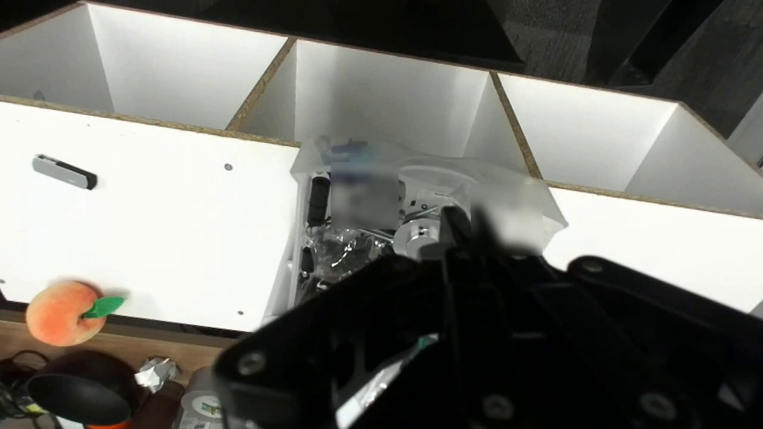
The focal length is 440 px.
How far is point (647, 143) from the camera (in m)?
0.737
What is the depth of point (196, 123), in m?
0.752
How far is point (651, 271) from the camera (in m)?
0.490
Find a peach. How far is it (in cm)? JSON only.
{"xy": [59, 304], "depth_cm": 49.8}
